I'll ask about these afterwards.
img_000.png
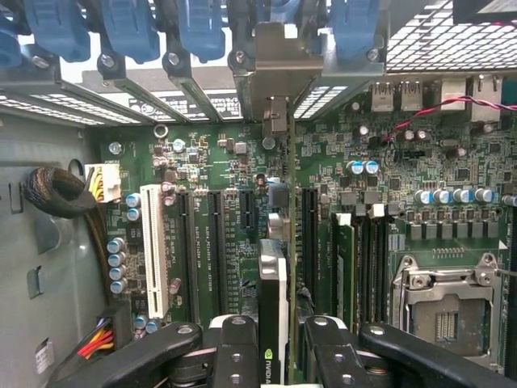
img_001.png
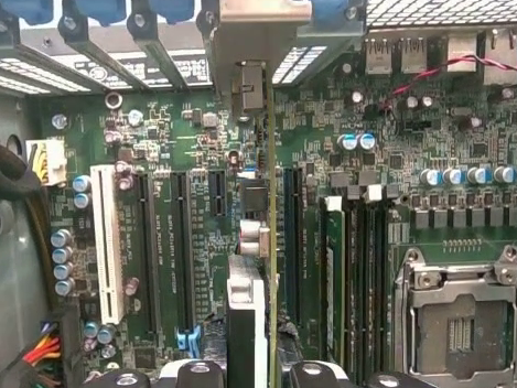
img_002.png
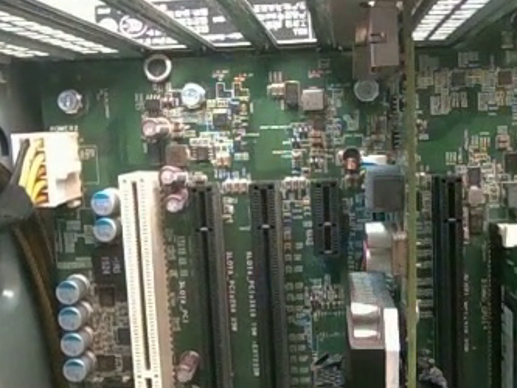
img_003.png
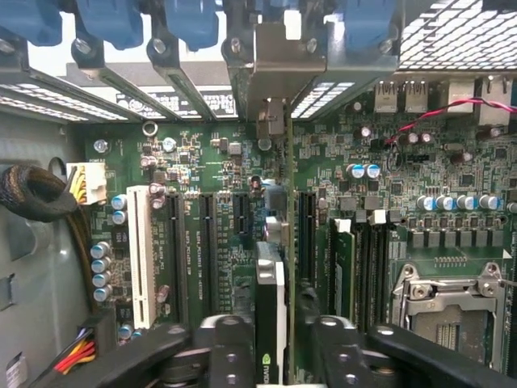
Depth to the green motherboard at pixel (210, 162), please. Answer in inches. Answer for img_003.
7.7
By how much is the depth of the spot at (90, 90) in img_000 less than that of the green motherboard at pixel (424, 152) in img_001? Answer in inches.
5.1
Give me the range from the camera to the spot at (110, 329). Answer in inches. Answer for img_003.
7.6
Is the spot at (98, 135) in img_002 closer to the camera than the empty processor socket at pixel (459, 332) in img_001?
yes
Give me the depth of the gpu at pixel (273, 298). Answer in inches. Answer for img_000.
4.9
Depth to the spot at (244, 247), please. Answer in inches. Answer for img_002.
8.4
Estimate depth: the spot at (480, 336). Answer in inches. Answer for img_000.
8.7
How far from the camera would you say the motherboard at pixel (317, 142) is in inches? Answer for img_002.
8.2
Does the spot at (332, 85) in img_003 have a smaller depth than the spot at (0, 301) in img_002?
yes
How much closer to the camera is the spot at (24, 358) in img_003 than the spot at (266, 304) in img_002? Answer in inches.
2.4
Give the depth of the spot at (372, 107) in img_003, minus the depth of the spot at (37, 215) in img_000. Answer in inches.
1.1
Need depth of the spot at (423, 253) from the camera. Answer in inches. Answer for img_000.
8.5
